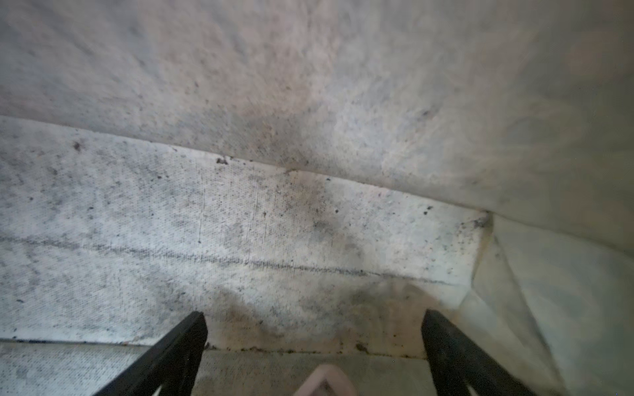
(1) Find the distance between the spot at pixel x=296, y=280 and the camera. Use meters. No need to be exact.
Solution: It's roughly 0.11 meters from the lens.
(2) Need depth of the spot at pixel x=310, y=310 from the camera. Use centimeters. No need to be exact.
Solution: Its depth is about 12 centimeters.
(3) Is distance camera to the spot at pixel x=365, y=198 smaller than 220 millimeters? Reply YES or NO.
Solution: YES
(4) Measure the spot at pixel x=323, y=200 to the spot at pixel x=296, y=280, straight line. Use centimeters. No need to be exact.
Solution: About 4 centimeters.
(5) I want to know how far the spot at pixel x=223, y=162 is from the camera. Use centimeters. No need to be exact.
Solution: It's 10 centimeters away.
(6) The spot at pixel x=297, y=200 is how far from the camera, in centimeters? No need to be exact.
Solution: I'd estimate 10 centimeters.
